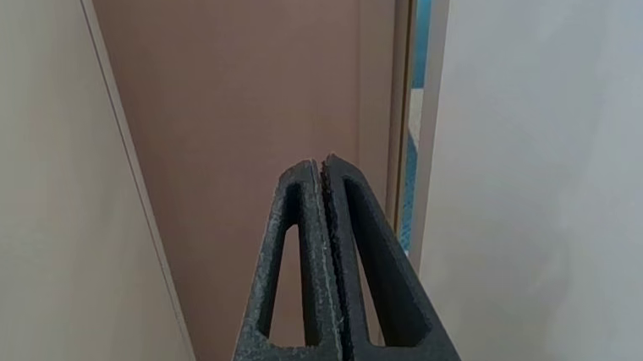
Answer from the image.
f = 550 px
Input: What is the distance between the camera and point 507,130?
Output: 55.9 centimetres
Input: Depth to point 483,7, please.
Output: 48.3 centimetres
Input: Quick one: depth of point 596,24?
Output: 50.4 centimetres
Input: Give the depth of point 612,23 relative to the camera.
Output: 50.5 centimetres
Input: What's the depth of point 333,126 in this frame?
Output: 67.2 centimetres
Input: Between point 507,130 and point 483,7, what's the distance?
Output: 13.1 centimetres
